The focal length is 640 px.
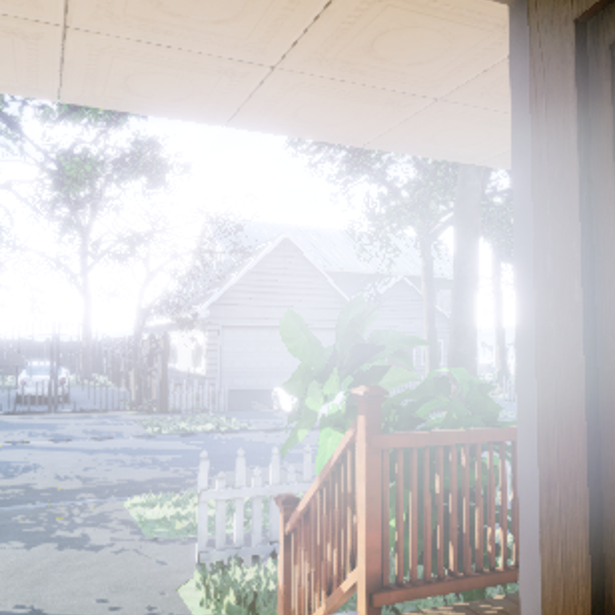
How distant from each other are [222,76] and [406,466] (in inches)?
104

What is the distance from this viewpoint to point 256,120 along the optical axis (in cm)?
404

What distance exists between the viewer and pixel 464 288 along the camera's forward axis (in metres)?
10.6

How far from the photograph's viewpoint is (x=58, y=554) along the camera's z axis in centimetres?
712

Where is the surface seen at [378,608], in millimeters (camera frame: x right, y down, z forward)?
(352, 1467, 3183)

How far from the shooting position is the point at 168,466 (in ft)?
42.3

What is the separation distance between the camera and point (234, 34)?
2.91 m

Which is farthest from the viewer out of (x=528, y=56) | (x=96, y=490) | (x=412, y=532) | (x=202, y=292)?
(x=202, y=292)

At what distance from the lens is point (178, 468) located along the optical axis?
12688 mm

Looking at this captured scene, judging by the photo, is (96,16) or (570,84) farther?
(96,16)

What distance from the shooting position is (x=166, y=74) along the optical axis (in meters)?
3.37

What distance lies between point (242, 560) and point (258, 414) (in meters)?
15.1

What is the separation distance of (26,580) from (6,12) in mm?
5465

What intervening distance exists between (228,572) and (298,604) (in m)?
2.40

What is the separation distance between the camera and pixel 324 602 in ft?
12.1

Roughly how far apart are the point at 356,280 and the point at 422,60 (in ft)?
106

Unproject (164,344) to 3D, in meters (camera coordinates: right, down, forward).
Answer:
(-4.73, 1.19, 21.52)

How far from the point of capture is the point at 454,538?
3380mm

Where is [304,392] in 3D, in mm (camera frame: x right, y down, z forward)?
(-15, 564, 4341)

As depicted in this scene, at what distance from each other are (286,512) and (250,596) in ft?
6.01

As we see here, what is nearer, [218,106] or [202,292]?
[218,106]

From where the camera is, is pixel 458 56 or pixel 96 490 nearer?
pixel 458 56

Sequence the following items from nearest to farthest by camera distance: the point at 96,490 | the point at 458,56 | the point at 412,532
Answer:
the point at 458,56 → the point at 412,532 → the point at 96,490
